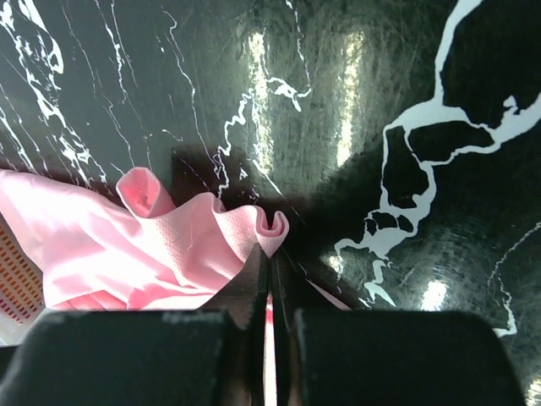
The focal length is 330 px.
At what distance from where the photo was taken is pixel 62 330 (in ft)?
0.109

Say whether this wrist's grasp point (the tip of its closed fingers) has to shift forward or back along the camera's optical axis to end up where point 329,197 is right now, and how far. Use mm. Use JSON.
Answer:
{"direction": "back", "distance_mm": 32}

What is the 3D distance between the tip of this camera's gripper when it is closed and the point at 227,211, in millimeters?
28

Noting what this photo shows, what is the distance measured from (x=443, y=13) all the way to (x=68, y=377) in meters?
0.090

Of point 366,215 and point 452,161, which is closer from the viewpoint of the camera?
point 452,161

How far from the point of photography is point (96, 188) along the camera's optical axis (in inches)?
9.32

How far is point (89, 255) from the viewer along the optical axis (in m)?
0.275

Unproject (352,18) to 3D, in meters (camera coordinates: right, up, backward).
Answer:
(0.019, 0.047, -0.082)

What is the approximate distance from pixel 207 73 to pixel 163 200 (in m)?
0.073

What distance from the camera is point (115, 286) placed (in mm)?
267

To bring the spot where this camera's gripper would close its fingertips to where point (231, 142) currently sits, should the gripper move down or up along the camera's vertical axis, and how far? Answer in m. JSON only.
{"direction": "up", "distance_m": 0.045}

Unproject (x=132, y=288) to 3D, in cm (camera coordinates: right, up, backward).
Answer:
(-10.8, -6.2, -25.2)

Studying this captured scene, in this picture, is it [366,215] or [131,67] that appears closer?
[366,215]

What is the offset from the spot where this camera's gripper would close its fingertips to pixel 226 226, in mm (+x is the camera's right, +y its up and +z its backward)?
(-20, 10, -1)

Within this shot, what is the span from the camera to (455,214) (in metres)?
0.094

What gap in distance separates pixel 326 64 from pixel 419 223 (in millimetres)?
55

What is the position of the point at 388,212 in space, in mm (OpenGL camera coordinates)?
(37, -2, -106)

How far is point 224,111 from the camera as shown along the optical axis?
4.87 inches

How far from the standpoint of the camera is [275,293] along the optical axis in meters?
0.089

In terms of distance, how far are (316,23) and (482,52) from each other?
41 millimetres

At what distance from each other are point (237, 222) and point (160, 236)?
4.5 centimetres

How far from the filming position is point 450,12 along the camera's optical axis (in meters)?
0.070

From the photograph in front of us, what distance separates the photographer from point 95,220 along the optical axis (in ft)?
0.793

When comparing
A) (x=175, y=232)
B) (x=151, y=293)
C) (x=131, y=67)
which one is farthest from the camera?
(x=151, y=293)

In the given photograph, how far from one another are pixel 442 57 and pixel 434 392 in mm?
73

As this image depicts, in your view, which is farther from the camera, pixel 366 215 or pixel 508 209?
pixel 366 215

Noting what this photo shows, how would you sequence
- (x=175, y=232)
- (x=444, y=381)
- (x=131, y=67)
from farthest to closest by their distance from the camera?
(x=175, y=232), (x=131, y=67), (x=444, y=381)
